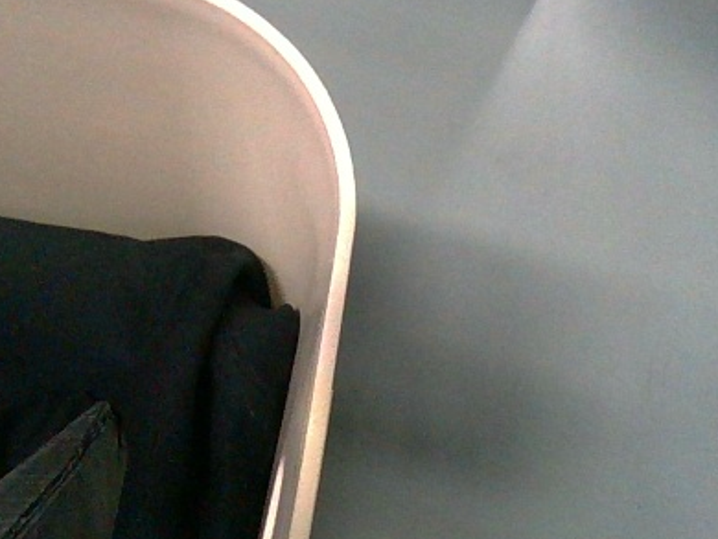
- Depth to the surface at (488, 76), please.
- Its depth is about 0.411 meters.
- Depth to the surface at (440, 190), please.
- Its depth is about 0.382 meters.
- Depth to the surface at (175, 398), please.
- Its depth is about 0.222 meters.
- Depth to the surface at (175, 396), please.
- Its depth is about 0.222 meters.
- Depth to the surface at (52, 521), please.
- Its depth is about 0.080 meters.
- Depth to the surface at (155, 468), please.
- Its depth is about 0.216 meters.
